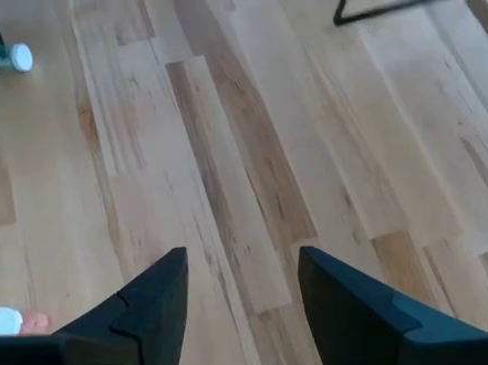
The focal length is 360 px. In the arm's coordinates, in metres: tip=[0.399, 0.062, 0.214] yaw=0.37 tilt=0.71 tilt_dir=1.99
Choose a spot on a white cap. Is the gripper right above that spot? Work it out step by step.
White cap: pixel (2, 321)
Where the gripper would land: (237, 305)
Offset right in the image: about -0.169 m
Offset up in the image: about -0.016 m
Image right, in the arm's axes = (cos(yaw), sin(yaw)) = (cos(0.37), sin(0.37)) = (0.932, 0.362)
Image up, in the arm's axes = (-sin(yaw), cos(yaw)) = (-0.362, 0.932)
Move = offset right * image right + offset up * image up = -0.169 * (0.932, 0.362) + (-0.016) * (-0.362, 0.932) = (-0.152, -0.076) m
Goal = tip + move = (0.399, 0.062) + (-0.152, -0.076) = (0.247, -0.014) m
Length of the move = sqrt((-0.152)^2 + (-0.076)^2) = 0.170 m
Lined up (within 0.02 m)? 0.170 >= 0.02, so no
